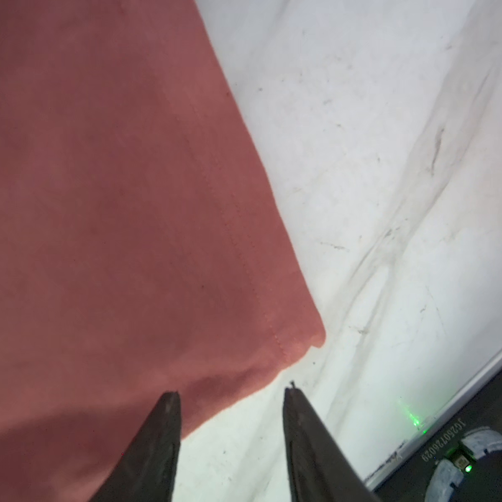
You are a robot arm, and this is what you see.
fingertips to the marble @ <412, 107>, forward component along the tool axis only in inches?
about 3.1in
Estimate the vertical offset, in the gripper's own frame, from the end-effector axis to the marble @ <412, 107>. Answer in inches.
up: 3.3in
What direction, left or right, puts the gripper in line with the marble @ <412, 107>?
right
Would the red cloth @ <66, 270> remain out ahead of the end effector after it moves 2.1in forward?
no
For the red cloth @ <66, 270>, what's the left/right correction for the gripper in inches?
left: 2.3in
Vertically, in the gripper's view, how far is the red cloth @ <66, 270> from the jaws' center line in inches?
up: 1.5in
